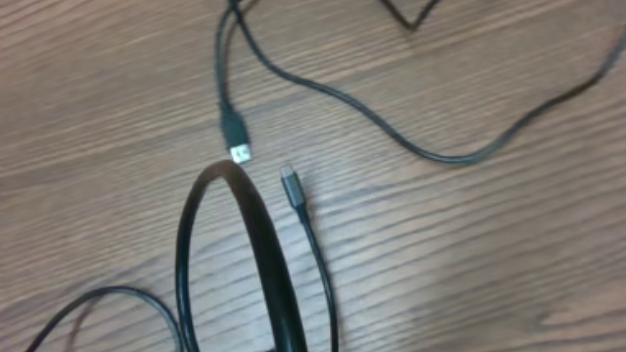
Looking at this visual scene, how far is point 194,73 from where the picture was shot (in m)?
0.418

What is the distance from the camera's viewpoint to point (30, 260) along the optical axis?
0.401 meters

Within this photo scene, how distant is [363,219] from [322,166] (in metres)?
0.049

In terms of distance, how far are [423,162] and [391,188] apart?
0.030 metres

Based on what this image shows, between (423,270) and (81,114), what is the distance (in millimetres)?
288

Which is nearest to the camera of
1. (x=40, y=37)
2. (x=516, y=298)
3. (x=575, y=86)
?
(x=516, y=298)

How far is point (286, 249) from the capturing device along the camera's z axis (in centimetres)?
38.2

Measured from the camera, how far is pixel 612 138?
375mm

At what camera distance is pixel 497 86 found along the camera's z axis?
0.392 metres

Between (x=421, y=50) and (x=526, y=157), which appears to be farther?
(x=421, y=50)

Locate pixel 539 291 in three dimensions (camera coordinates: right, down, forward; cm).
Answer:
(15.4, 7.9, 35.9)

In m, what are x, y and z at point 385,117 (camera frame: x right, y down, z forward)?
(0.053, -0.043, 0.395)

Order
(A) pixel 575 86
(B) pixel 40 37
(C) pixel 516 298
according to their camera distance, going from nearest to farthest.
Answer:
(C) pixel 516 298 → (A) pixel 575 86 → (B) pixel 40 37

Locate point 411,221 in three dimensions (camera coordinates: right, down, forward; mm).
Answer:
(70, 32, 378)

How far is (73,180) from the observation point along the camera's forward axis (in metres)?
0.410

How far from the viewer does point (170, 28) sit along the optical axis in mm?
428

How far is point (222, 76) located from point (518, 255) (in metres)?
0.254

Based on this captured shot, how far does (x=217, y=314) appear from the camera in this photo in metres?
0.378

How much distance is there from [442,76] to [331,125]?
0.091 meters

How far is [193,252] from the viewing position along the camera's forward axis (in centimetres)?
38.9

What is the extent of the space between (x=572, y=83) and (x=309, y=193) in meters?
0.207

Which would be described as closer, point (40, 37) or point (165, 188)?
point (165, 188)
